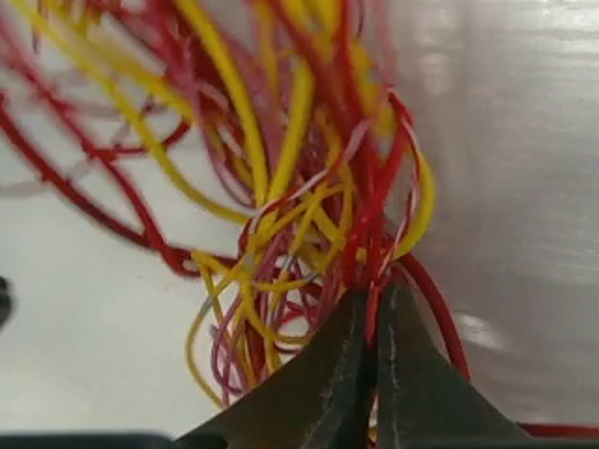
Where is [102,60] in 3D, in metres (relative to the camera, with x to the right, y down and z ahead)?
(-0.046, -0.039, 0.182)

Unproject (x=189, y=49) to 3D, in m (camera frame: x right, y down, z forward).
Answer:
(-0.023, -0.037, 0.160)

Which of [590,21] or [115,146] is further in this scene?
[115,146]

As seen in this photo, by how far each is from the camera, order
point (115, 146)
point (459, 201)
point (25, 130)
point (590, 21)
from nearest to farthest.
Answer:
point (590, 21), point (459, 201), point (115, 146), point (25, 130)

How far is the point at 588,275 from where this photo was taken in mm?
147

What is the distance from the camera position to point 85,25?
0.172 m

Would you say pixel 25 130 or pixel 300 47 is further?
pixel 25 130

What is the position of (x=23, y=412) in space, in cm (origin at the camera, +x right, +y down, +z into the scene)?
(-9.1, 6.3, 26.3)

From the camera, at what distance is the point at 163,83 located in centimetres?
16.6

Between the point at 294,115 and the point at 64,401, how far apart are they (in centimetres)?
15.1

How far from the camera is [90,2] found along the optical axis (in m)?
0.170

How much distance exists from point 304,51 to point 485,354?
0.078m

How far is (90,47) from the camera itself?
0.570ft

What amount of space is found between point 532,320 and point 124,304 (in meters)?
0.123

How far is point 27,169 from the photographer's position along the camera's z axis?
23.9 cm

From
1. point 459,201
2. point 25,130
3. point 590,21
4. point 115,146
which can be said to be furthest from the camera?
point 25,130

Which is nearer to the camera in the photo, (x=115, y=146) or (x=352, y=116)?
(x=352, y=116)

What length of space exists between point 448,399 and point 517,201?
3.02 inches

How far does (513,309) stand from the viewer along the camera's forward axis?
15.8 cm

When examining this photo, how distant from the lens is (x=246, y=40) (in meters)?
0.182

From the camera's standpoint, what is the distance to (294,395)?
91 millimetres
